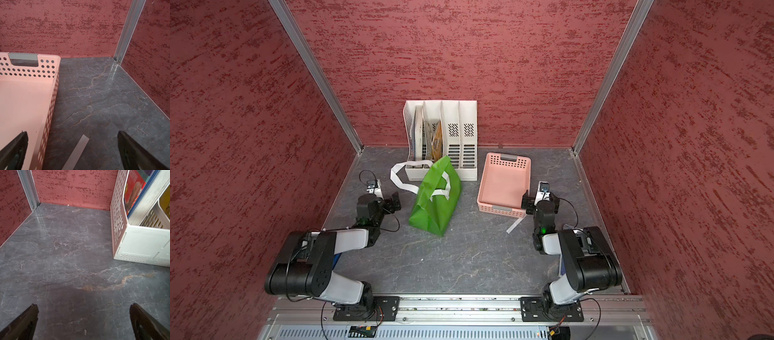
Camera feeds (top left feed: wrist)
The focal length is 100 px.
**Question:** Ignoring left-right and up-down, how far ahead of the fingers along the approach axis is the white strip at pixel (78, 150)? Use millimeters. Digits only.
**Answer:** 45

